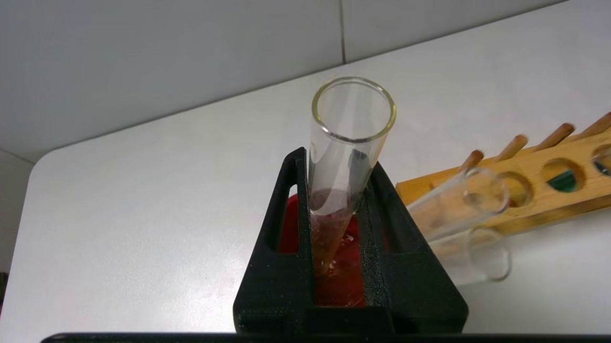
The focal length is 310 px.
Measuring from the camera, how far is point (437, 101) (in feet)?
1.007

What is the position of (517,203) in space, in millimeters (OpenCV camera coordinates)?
(124, 20, 175)

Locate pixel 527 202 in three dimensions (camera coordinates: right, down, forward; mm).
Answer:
(128, 19, 174)

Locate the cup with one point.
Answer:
[344, 280]

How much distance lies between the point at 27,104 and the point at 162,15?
0.588ft

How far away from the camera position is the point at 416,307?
0.217 ft

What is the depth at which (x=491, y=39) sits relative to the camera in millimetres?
326

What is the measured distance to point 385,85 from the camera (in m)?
0.325

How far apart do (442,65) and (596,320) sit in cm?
24.8

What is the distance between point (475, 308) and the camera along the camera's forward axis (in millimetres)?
230

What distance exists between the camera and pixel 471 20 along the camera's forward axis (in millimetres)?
330

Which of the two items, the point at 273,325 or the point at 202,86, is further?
the point at 202,86

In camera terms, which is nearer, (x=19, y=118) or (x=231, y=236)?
(x=231, y=236)

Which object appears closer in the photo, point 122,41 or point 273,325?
point 273,325

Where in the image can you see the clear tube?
(351, 119)

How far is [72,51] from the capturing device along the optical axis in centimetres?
26.8

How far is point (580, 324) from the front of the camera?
0.216 meters

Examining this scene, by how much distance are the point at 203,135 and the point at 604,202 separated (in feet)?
1.177

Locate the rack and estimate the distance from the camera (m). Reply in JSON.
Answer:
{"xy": [539, 190], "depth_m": 0.174}

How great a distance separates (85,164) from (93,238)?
96 mm
